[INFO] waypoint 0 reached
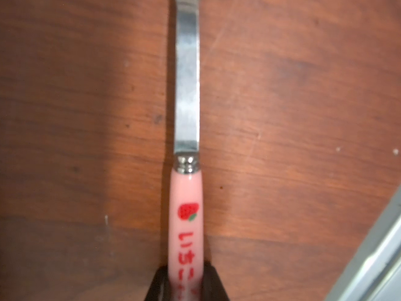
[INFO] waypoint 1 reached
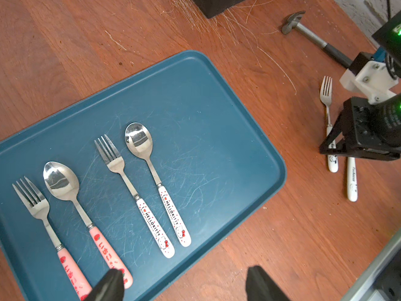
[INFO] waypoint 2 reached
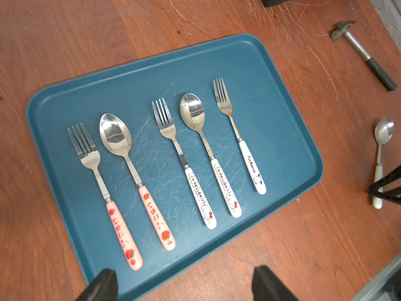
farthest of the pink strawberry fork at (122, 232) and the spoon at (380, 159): spoon
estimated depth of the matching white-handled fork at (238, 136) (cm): 32.4
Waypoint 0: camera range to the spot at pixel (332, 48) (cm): 6.7
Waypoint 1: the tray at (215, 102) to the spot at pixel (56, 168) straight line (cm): 25.5
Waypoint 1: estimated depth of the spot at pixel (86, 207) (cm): 26.5
